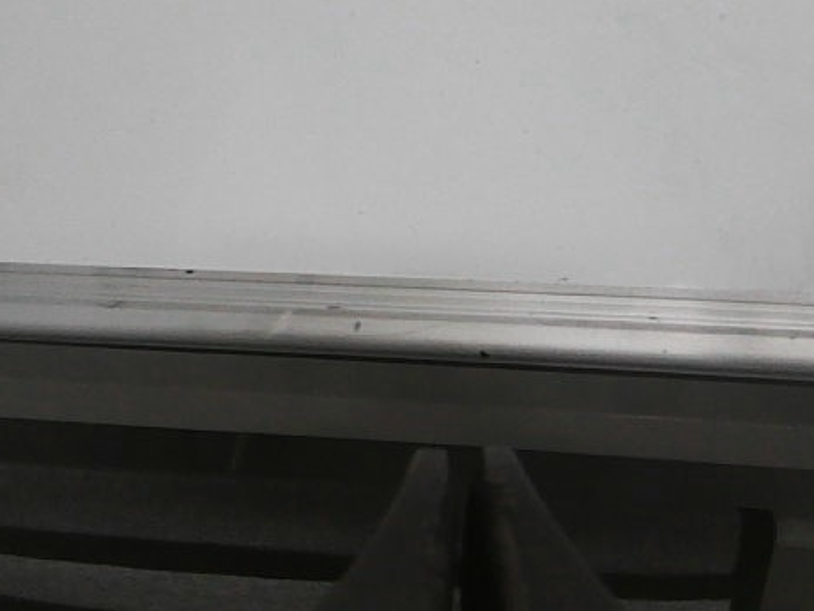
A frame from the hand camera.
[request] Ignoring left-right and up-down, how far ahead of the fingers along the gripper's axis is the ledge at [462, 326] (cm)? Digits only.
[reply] 10.8
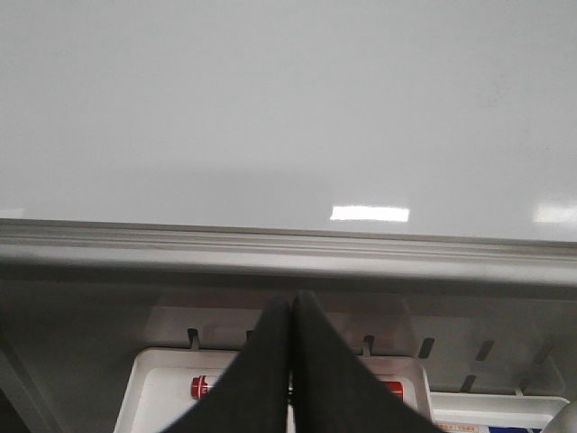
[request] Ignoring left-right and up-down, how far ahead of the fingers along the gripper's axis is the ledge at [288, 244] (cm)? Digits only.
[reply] 8.3
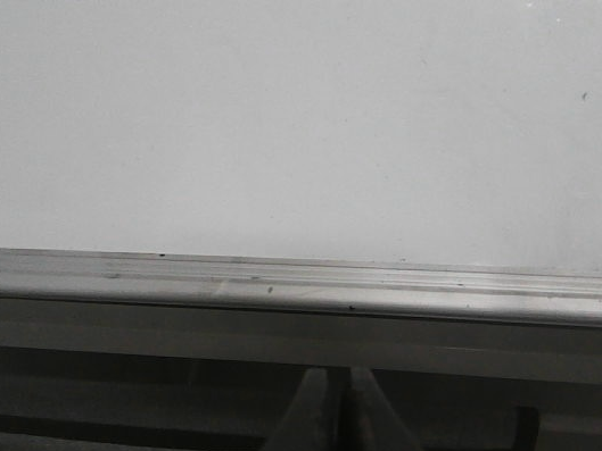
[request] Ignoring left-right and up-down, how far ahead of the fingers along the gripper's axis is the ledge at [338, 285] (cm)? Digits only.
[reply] 10.9
